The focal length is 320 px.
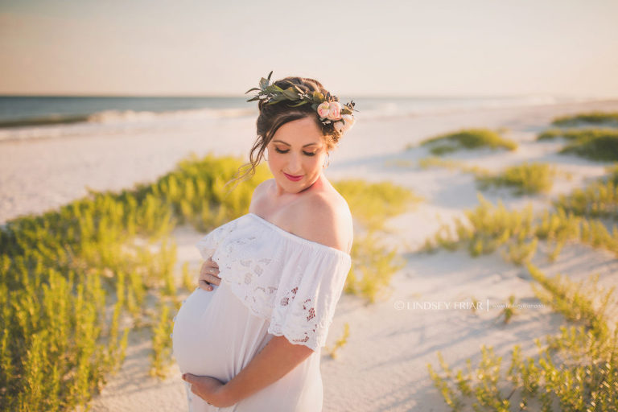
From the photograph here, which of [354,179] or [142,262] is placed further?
[354,179]

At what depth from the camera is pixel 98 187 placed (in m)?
7.26

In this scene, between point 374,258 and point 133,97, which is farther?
point 133,97

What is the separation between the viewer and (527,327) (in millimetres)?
2848

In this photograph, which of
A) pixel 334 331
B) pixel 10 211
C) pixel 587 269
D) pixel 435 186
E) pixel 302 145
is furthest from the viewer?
pixel 435 186

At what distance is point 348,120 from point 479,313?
8.70ft

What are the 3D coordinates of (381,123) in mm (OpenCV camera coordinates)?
(5348, -6057, 23219)

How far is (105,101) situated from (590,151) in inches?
2555

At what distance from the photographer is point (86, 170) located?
8875 mm

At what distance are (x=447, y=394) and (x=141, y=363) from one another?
2275 millimetres

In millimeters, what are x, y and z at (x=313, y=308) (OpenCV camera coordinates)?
(16, 380, 1170)

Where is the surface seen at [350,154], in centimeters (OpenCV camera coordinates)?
(160, -200, 1219)

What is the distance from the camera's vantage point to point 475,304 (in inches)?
121

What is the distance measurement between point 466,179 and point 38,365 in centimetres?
832

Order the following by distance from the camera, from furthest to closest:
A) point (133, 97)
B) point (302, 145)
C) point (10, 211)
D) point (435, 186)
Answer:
1. point (133, 97)
2. point (435, 186)
3. point (10, 211)
4. point (302, 145)

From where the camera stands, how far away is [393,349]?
2686 mm

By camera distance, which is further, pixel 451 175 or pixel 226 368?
pixel 451 175

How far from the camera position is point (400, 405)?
221 cm

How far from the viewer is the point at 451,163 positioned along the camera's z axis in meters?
8.94

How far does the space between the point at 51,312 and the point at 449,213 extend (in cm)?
588

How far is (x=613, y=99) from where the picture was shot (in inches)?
2000

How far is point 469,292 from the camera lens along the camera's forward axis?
3402mm

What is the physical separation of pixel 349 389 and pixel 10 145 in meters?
16.3
